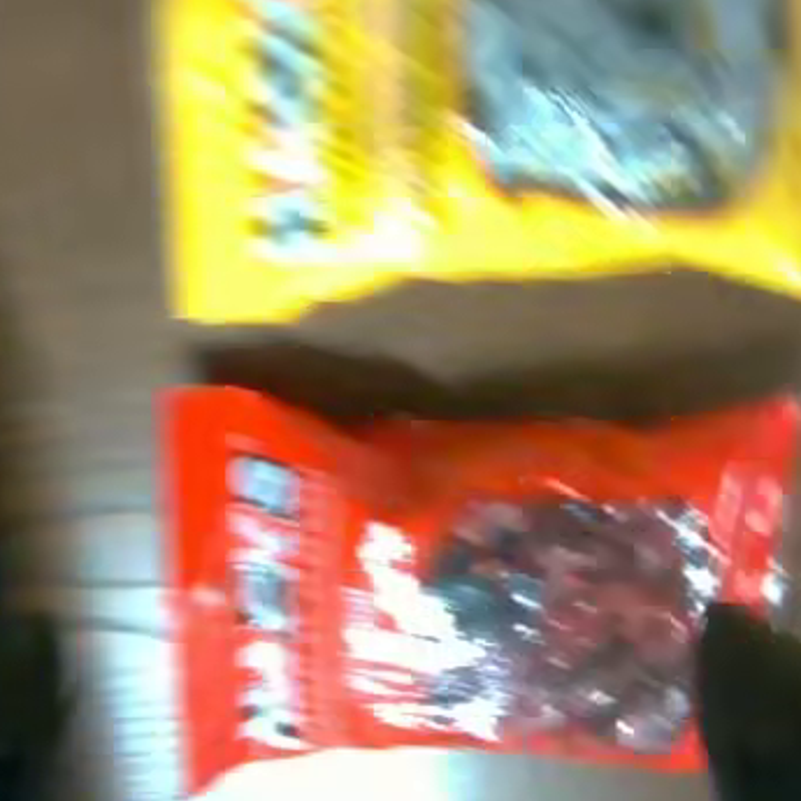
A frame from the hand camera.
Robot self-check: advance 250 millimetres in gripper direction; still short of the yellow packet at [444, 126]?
nope

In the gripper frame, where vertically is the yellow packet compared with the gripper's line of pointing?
up 54 millimetres

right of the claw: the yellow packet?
yep

